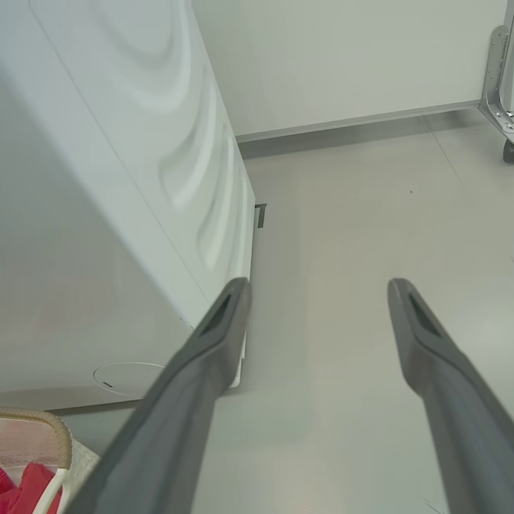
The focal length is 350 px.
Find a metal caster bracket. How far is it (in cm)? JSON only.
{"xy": [494, 111], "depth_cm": 81.5}
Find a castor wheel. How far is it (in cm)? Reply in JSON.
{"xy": [513, 150], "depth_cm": 74.0}
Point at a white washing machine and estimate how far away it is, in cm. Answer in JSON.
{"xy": [53, 197], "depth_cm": 24.1}
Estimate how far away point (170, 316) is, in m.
0.355
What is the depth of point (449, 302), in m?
0.568
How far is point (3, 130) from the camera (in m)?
0.204
